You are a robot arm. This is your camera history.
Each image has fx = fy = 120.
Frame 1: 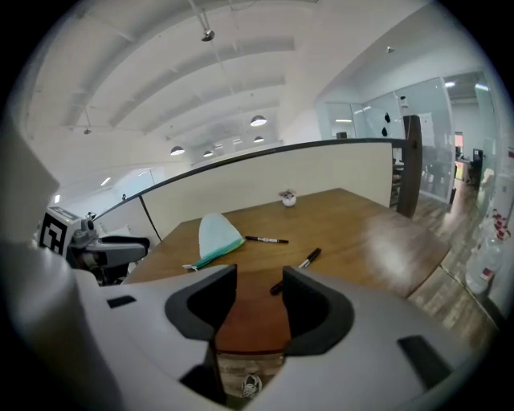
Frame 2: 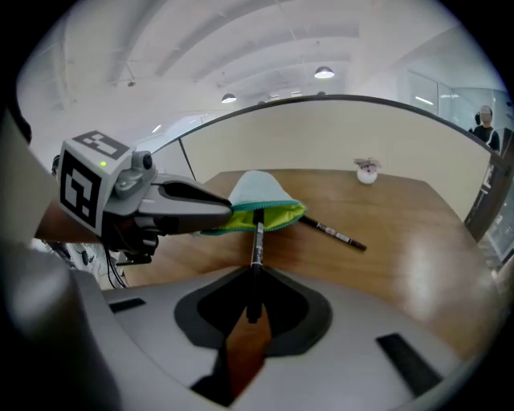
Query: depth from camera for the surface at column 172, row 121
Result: roughly 3118 mm
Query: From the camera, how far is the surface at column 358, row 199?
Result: roughly 253 mm
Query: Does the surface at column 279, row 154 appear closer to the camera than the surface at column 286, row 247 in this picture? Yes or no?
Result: no
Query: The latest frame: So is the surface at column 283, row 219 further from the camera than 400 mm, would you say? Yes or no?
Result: no
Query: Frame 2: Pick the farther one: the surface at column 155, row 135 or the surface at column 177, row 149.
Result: the surface at column 155, row 135
